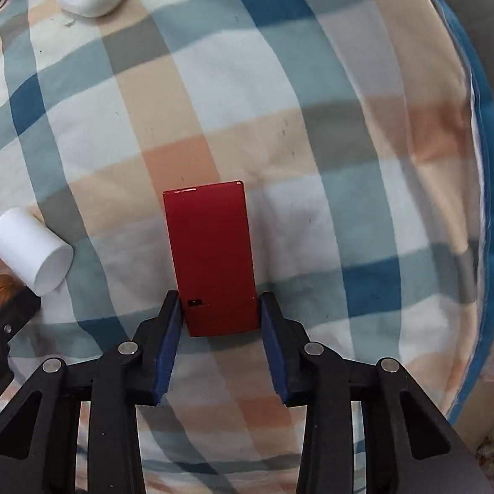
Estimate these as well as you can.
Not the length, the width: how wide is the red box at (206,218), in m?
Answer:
Roughly 0.03 m.
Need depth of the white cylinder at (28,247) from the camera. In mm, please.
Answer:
Maybe 101 mm.
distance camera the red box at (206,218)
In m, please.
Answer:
It's about 0.10 m away.
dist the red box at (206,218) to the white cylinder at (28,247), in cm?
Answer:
That's roughly 9 cm.
